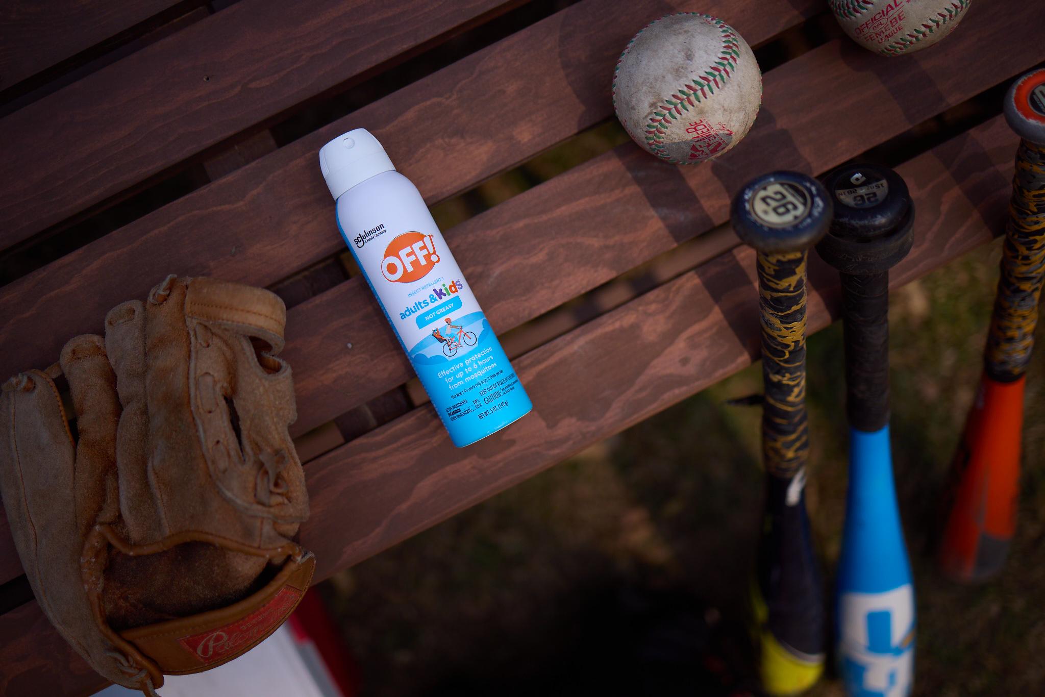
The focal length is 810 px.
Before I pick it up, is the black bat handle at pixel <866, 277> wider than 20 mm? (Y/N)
Y
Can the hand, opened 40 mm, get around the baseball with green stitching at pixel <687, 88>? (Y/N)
N
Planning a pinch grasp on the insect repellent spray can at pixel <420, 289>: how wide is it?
43 mm
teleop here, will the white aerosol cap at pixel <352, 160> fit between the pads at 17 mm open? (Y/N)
N
